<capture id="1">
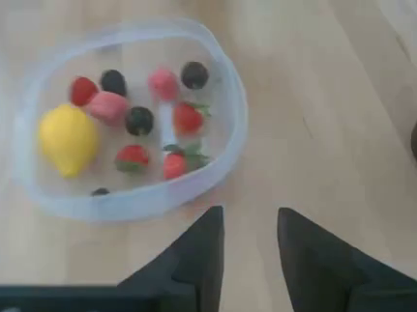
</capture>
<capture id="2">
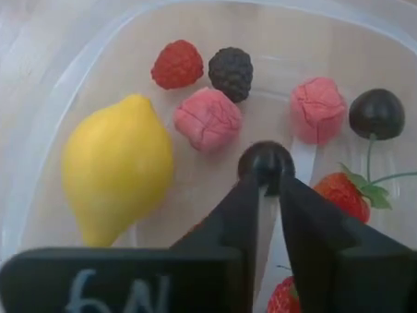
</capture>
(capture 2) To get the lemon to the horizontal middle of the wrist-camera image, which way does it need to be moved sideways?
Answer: right
